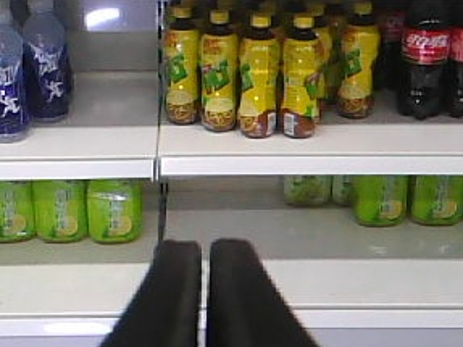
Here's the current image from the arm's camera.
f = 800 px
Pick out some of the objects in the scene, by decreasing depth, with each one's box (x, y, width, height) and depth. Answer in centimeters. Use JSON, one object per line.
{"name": "green can", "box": [32, 179, 57, 63], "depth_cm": 147.2}
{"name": "green package", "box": [87, 179, 55, 65], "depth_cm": 145.6}
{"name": "green can", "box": [353, 176, 55, 52], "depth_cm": 131.9}

